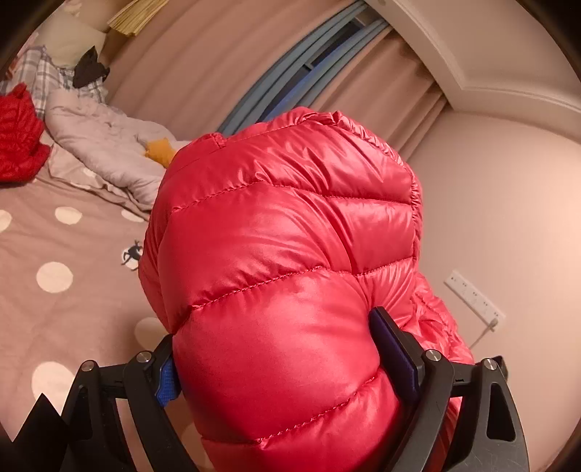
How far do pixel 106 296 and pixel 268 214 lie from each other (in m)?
0.32

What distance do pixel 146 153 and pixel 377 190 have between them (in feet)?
2.80

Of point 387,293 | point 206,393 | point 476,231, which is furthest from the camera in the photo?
point 476,231

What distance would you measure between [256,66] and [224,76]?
198mm

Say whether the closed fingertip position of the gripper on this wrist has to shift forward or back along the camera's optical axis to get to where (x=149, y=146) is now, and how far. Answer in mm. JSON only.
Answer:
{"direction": "forward", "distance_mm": 522}

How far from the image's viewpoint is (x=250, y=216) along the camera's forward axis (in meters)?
0.08

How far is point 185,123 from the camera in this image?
1.05 metres

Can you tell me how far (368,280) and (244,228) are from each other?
0.07 meters

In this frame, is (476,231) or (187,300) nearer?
(187,300)

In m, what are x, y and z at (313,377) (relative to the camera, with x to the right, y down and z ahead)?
(0.007, 0.040, 0.062)

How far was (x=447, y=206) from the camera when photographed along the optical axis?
3.482 feet

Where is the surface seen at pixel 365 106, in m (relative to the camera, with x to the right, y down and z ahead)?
(0.499, -0.950, 1.206)

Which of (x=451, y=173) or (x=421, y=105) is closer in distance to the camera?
(x=451, y=173)

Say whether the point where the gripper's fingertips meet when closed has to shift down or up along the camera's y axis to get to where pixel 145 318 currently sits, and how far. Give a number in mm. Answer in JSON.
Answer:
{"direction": "down", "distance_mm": 69}

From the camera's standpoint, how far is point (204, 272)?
7.6 centimetres

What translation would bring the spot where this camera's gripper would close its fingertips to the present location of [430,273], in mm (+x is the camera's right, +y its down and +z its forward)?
(728, 91, 871)

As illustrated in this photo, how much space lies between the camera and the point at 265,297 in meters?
0.07

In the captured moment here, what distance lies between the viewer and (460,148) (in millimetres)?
1095

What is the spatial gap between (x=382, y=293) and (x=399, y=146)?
1.66m

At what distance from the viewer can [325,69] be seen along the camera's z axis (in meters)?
1.04

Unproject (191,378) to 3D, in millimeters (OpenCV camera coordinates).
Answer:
(-37, 48, 67)

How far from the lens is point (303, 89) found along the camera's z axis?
1086 millimetres

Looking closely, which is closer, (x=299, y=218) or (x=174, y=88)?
(x=299, y=218)

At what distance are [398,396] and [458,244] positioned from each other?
3.924 feet

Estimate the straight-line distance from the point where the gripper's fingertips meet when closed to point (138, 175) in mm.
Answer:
585

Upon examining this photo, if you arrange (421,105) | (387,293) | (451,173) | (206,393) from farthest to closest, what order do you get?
(421,105), (451,173), (387,293), (206,393)

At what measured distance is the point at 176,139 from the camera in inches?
42.33
